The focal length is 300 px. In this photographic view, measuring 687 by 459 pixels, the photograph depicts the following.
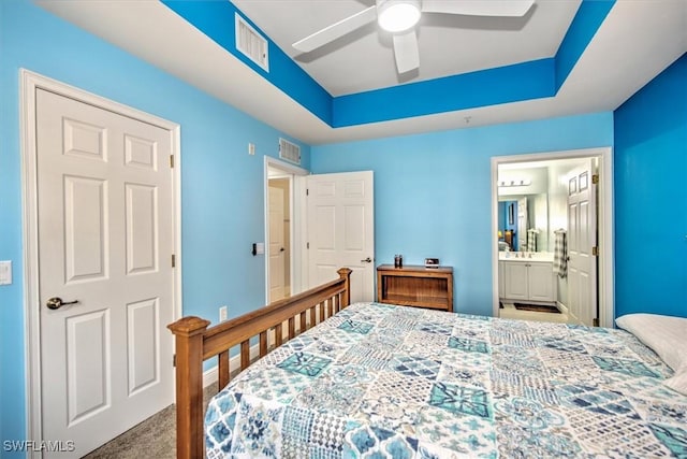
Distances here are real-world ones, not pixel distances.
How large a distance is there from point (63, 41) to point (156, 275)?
1.40 metres

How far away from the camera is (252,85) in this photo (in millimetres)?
2260

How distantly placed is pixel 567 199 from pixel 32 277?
5.33 m

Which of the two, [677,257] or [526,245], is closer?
[677,257]

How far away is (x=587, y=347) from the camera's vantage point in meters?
1.44

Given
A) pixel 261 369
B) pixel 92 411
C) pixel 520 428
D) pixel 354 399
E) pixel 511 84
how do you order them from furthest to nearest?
pixel 511 84 → pixel 92 411 → pixel 261 369 → pixel 354 399 → pixel 520 428

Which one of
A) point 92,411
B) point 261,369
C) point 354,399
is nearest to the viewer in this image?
point 354,399

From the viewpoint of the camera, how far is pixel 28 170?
55.8 inches

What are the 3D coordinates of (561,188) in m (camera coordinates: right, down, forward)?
(3.27, -0.61, 4.43)

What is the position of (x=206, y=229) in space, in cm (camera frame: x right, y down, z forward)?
(-111, 0, 240)

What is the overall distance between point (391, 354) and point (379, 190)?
2.53 m

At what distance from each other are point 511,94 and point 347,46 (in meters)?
1.50

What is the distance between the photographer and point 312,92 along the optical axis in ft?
9.40

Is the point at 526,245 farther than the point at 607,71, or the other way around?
the point at 526,245

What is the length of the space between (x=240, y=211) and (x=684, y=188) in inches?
128

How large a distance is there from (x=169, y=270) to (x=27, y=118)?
3.65 feet

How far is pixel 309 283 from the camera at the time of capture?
384cm

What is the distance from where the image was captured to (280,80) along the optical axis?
2.36m

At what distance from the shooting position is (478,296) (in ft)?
10.7

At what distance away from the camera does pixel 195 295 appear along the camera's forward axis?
230cm

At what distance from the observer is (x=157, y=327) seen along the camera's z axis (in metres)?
2.03

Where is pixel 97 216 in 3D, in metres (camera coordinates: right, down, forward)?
(-1.42, -0.07, 1.71)

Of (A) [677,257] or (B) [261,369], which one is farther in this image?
(A) [677,257]
